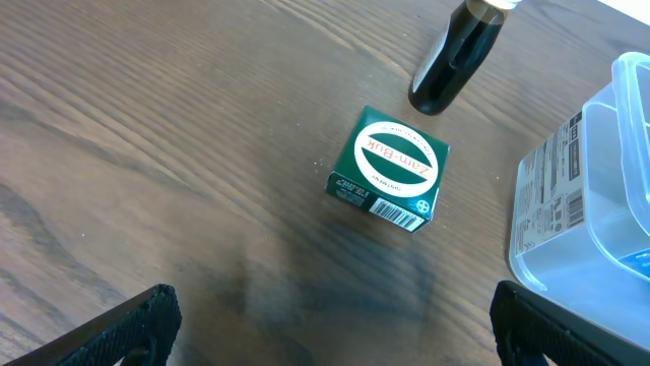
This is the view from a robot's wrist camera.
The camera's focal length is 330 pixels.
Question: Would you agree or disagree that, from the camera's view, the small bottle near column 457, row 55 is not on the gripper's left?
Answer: agree

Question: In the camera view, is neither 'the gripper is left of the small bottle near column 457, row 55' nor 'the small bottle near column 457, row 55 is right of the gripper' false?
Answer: yes

